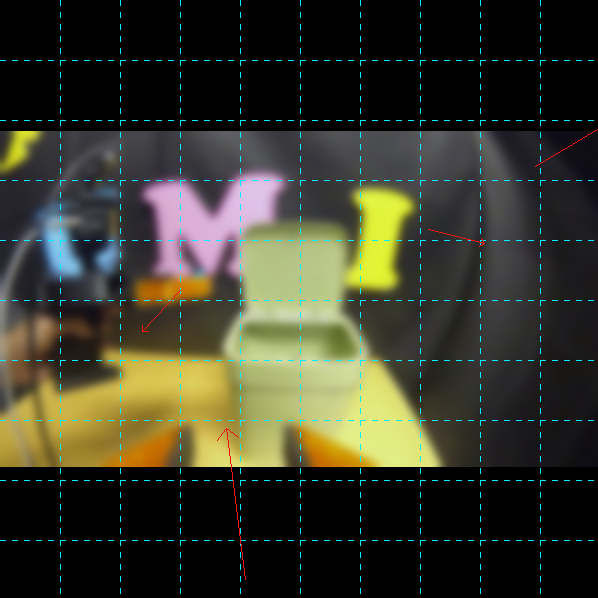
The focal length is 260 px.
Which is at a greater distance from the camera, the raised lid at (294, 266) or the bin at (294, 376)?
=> raised lid
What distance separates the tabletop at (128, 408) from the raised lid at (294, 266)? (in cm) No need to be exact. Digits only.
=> 55
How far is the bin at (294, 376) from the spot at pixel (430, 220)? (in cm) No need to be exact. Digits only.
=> 60
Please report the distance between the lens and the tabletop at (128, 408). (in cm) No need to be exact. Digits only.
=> 47
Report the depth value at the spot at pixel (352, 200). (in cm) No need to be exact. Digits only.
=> 57
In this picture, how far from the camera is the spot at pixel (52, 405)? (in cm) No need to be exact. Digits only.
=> 38
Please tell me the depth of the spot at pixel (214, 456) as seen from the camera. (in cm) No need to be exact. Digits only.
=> 38
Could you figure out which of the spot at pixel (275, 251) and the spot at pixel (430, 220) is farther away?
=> spot at pixel (430, 220)
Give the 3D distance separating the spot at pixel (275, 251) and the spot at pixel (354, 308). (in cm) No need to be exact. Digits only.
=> 35
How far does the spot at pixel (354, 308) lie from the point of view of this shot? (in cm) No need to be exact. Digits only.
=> 70
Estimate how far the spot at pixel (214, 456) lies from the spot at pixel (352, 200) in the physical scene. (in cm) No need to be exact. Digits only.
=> 70
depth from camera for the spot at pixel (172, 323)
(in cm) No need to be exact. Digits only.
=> 69
